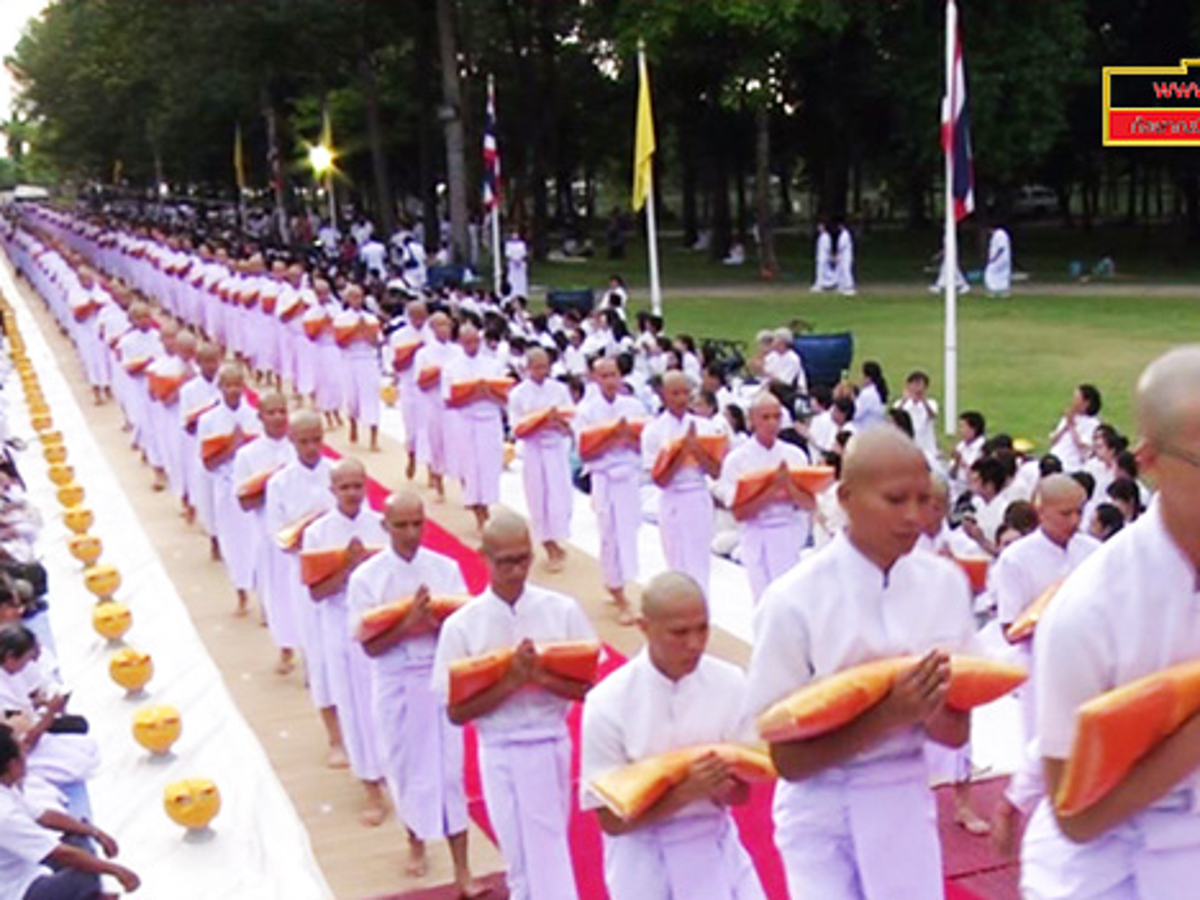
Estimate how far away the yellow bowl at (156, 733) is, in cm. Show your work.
Endpoints: (156, 704), (156, 756)
Actual size ≈ 29.8 cm
Size in pixels = 756 − 704 = 52 px
Focal length ≈ 1550 px
Depth = focal length × actual size / size in pixels = 1550 × 29.8 / 52 = 888.3 cm
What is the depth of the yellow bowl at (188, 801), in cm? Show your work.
Endpoints: (162, 803), (221, 803)
Actual size ≈ 29.5 cm
Size in pixels = 221 − 162 = 59 px
Depth = focal length × actual size / size in pixels = 1550 × 29.5 / 59 = 775.0 cm
